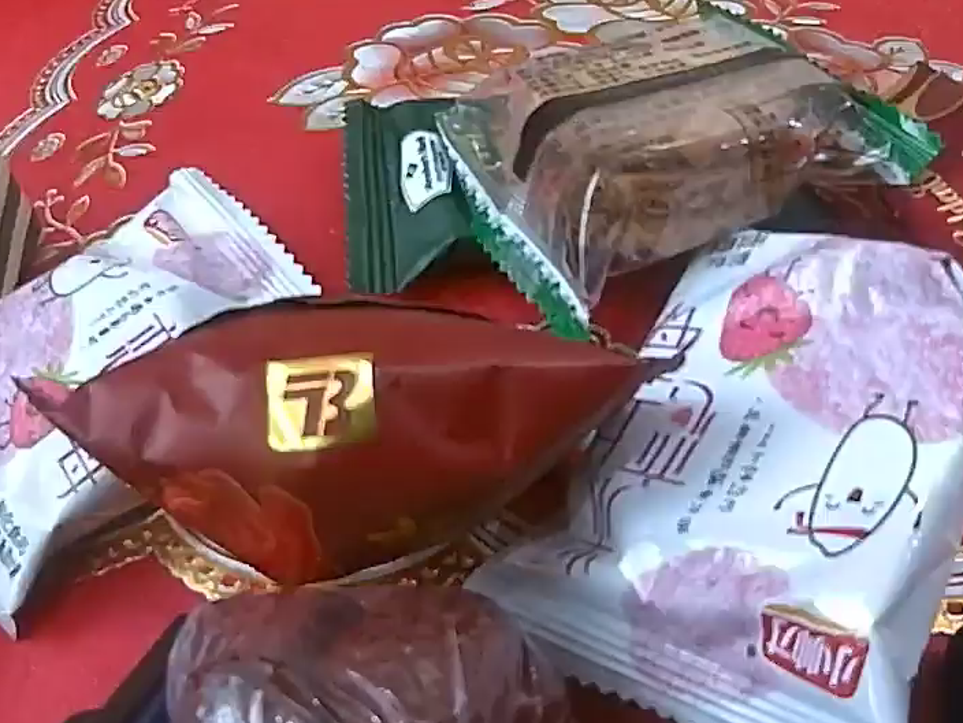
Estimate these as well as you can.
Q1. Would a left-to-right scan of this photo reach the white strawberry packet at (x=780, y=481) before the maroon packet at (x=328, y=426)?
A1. no

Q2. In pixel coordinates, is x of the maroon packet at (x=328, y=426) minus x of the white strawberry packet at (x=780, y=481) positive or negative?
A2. negative

